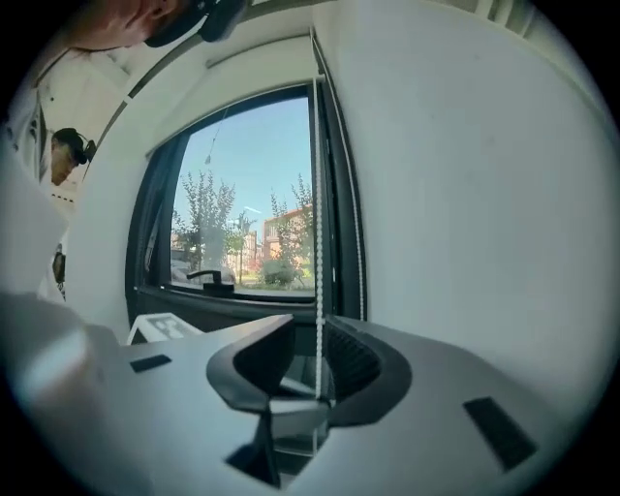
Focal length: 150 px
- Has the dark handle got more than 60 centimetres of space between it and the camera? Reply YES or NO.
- NO.
